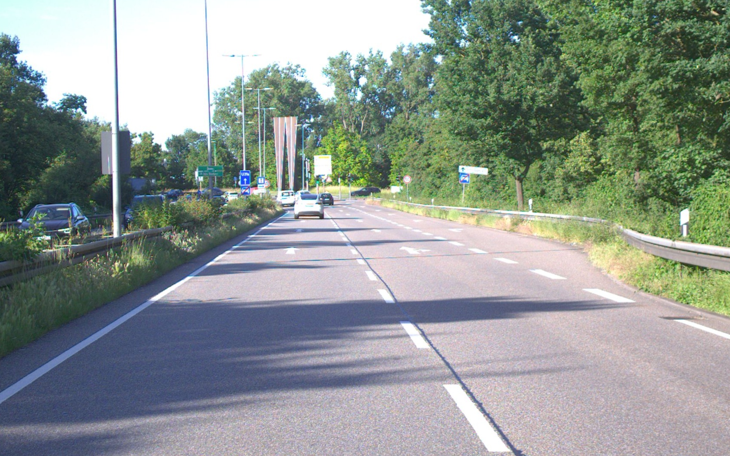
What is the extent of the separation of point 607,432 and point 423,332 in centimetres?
664

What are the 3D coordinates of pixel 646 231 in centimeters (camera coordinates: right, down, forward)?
(528, 7, 2791)

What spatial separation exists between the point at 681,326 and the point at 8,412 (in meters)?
8.95

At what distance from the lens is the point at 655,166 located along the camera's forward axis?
43864mm

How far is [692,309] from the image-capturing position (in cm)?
1927

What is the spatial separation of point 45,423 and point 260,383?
8.22ft

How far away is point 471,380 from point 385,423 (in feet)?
7.57

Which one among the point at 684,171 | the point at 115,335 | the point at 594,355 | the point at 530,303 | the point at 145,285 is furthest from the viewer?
the point at 684,171

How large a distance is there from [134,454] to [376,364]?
4.71m

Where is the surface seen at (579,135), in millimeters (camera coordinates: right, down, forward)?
(9682, -4125, 66865)

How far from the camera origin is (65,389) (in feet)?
37.9

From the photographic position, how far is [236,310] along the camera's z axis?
1945cm

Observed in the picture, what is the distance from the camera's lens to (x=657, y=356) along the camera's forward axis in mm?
13837

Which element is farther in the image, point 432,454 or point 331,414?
point 331,414

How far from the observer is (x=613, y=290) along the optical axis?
77.0 ft

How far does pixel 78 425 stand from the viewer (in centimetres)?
967

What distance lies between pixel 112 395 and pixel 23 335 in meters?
4.09

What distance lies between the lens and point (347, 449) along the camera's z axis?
8.84 meters

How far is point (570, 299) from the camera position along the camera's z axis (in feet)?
70.3

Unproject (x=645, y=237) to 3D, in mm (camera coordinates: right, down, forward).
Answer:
(5571, 182, 29552)

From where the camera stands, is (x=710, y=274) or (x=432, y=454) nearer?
(x=432, y=454)

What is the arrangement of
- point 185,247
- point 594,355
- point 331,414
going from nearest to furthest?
point 331,414 < point 594,355 < point 185,247

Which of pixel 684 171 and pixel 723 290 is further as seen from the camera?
pixel 684 171
